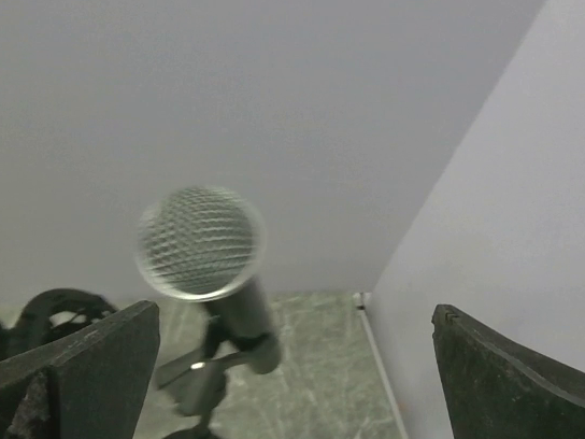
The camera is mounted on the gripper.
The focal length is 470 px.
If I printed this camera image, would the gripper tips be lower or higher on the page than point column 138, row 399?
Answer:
higher
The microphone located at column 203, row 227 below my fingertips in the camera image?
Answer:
no
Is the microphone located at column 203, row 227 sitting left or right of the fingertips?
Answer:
left
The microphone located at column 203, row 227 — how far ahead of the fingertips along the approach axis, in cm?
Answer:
5.1
